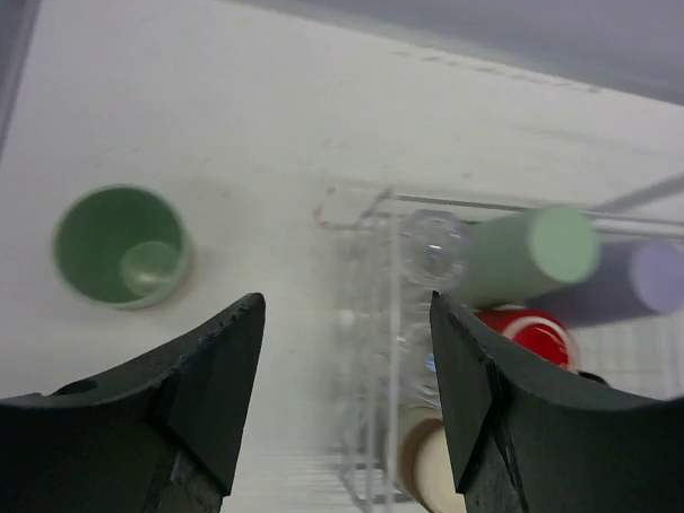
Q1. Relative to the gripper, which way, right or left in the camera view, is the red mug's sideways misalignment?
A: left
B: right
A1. B

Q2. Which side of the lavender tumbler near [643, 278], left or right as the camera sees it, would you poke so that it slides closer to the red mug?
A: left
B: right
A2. B

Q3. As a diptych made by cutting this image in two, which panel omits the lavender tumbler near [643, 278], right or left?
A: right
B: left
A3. B

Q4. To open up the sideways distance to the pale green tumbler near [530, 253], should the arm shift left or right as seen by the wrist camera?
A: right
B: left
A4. B

